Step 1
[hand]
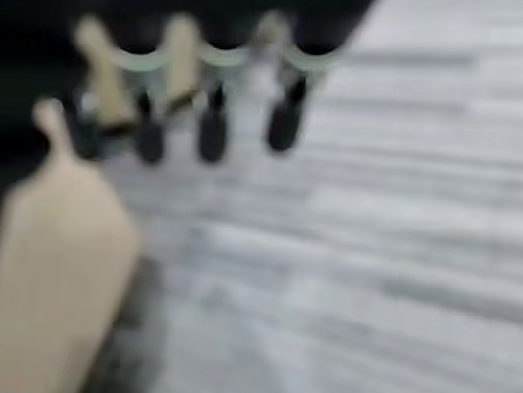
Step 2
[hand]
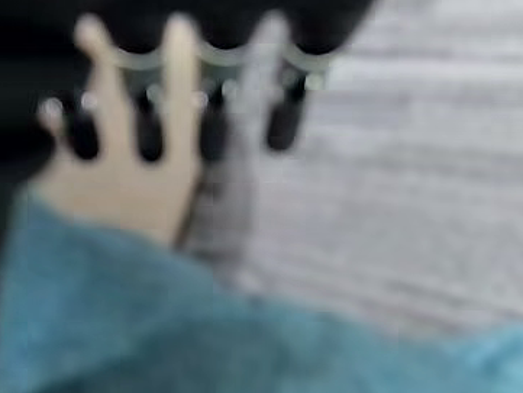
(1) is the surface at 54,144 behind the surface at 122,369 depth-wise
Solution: no
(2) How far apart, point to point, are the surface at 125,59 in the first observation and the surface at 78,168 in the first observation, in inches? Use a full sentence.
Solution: In the real scene, the surface at 125,59 in the first observation and the surface at 78,168 in the first observation are separated by 9.1 inches, point to point.
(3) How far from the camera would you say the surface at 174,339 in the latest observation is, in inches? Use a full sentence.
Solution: The surface at 174,339 in the latest observation has a depth from the camera of 4.7 inches.
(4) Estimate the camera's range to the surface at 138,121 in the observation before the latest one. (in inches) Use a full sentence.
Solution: From the lens, the surface at 138,121 in the observation before the latest one is about 5.8 inches away.
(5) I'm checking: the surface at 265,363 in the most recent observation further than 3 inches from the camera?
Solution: yes
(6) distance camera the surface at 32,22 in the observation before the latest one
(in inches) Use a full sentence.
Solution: Relative to the camera, the surface at 32,22 in the observation before the latest one sits at a depth of 2.0 inches.
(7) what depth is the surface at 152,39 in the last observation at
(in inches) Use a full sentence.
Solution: As far as I can tell, the surface at 152,39 in the last observation is 4.7 inches from the camera.
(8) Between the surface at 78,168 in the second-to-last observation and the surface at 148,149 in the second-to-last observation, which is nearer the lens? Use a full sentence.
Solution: In the depth comparison of the surface at 148,149 in the second-to-last observation and the surface at 78,168 in the second-to-last observation, the closer one is the surface at 148,149 in the second-to-last observation.
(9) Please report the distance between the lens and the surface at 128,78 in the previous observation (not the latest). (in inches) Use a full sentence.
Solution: The surface at 128,78 in the previous observation (not the latest) lies at roughly 5.2 inches from the camera.
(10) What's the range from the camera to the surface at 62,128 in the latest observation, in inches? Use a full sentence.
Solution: The scene depth at the surface at 62,128 in the latest observation is 5.6 inches.
